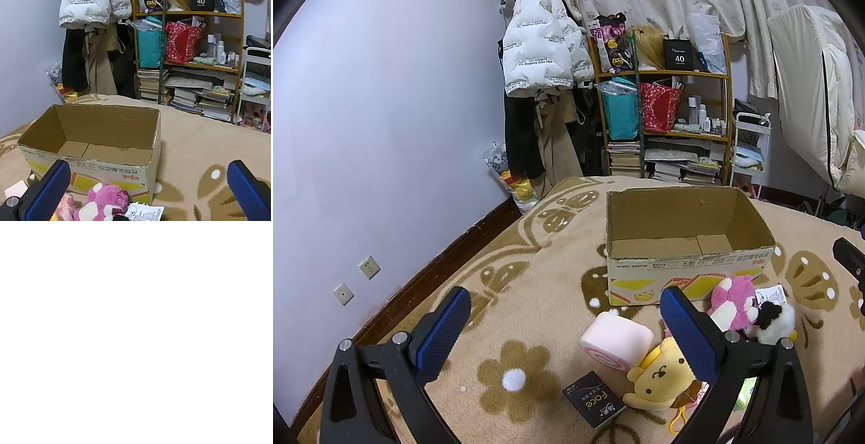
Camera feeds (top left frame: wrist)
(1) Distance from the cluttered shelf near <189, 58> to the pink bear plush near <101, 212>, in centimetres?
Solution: 103.5
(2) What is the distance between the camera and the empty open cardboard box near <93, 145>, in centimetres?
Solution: 43.3
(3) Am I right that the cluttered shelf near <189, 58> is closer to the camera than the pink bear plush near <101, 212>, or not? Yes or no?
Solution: no
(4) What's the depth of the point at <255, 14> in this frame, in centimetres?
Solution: 92.0
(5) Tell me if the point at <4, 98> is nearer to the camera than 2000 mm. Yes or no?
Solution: yes
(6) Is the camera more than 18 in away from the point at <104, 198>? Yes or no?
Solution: no
